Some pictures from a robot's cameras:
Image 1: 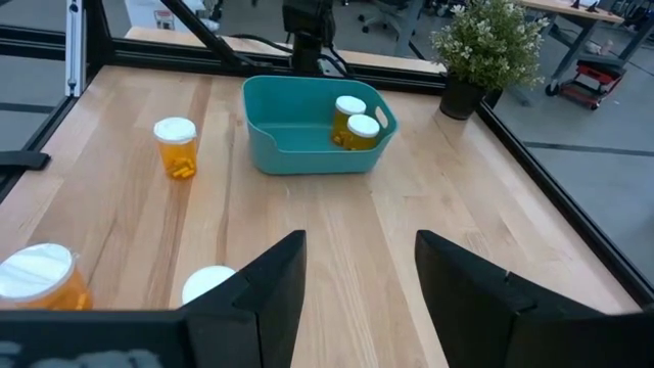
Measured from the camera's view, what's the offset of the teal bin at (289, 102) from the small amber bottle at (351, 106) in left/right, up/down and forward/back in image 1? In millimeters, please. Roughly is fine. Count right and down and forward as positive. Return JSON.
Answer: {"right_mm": -92, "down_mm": -13, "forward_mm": 29}
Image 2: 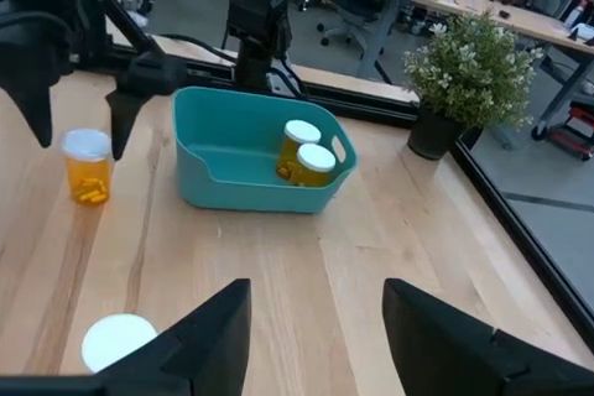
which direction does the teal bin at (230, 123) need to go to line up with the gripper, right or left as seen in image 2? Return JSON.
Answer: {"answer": "right"}
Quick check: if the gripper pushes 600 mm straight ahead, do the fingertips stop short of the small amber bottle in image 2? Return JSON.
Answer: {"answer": false}
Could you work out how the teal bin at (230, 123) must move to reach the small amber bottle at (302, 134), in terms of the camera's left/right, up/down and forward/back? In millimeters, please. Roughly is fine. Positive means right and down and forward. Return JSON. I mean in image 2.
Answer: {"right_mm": 89, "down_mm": 21, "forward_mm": -29}
